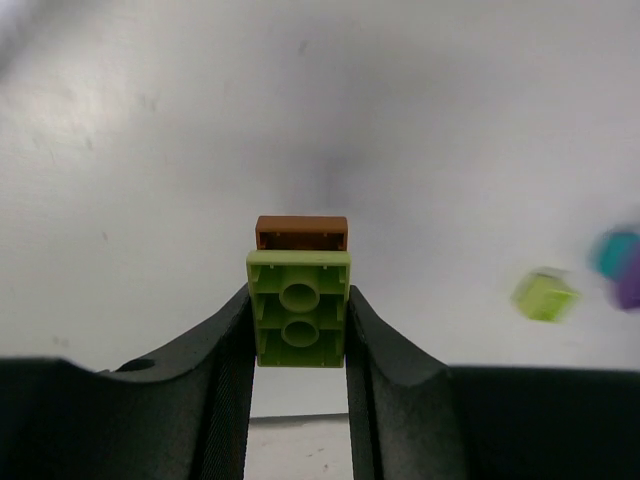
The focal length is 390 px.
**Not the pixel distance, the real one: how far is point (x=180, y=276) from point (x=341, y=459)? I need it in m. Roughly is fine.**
0.28

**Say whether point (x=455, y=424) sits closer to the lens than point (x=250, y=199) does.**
Yes

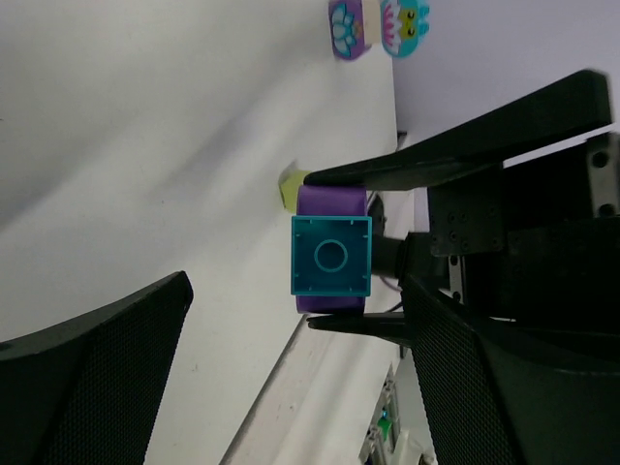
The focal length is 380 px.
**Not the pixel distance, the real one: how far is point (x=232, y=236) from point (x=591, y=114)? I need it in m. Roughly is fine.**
0.25

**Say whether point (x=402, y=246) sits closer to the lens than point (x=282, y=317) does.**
No

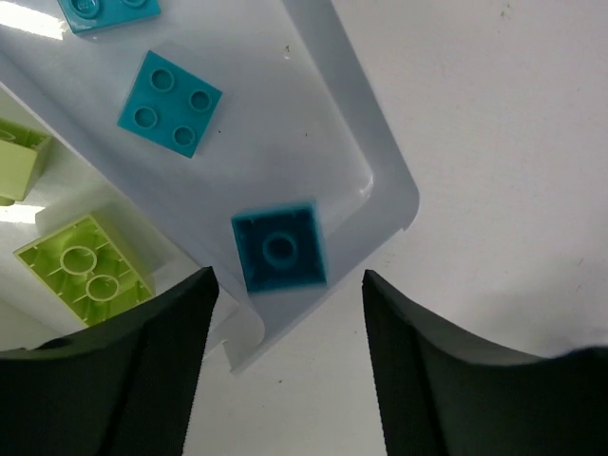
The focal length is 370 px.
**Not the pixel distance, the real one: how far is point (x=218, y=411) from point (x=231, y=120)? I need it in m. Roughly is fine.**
0.19

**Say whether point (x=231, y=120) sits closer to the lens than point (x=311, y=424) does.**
Yes

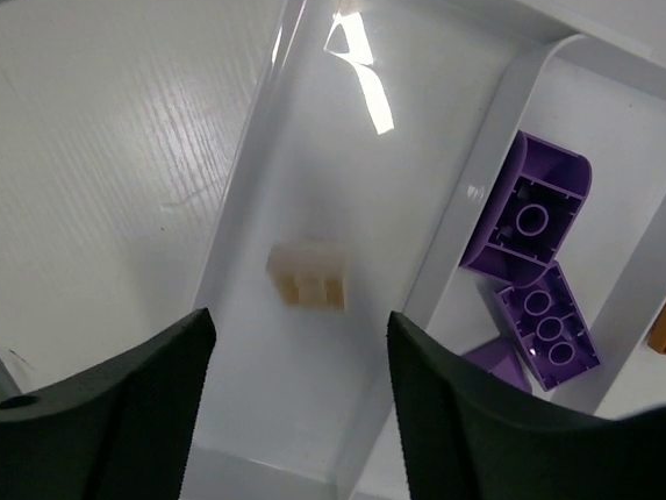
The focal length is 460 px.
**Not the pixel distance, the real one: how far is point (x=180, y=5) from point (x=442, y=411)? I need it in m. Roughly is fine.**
0.20

